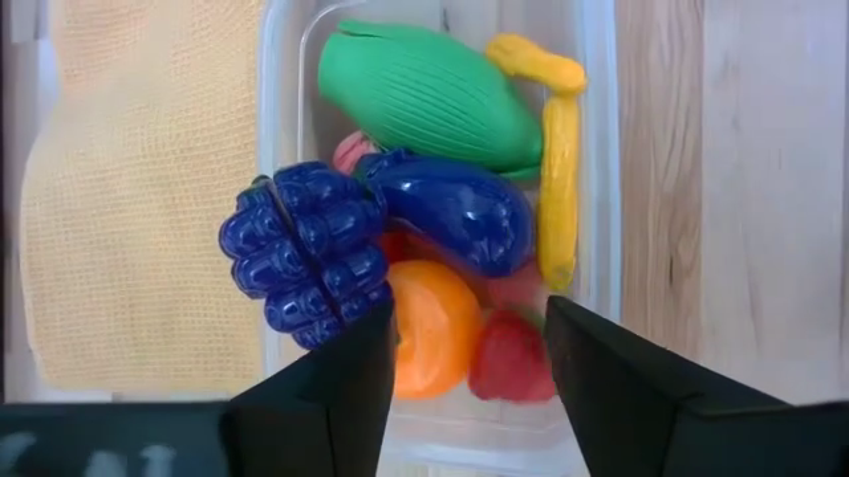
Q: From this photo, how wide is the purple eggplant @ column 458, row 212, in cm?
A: 2.8
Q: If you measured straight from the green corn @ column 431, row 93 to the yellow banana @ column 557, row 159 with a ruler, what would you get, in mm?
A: 48
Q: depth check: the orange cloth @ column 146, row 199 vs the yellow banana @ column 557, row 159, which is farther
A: orange cloth
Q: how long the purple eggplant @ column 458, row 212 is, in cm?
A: 6.2
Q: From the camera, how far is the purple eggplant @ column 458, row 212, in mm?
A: 136
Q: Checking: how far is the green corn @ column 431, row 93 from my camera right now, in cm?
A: 14.7
